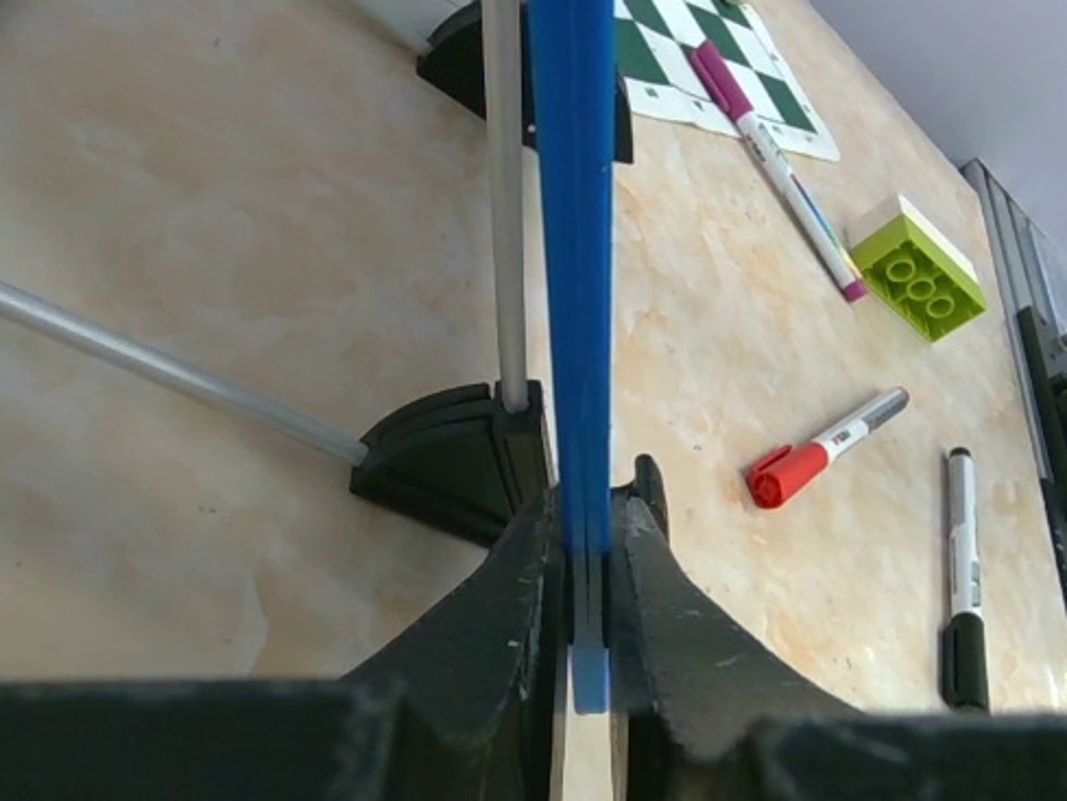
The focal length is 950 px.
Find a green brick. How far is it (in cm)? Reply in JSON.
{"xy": [919, 267], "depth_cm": 45.5}
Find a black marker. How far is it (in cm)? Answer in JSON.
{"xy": [963, 575], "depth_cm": 35.1}
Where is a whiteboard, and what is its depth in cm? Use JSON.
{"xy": [568, 204], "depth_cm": 7.8}
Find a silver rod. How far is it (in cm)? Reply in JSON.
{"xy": [125, 356], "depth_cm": 17.1}
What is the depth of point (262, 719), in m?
0.034
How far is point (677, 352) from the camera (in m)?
0.306
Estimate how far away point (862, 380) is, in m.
0.398
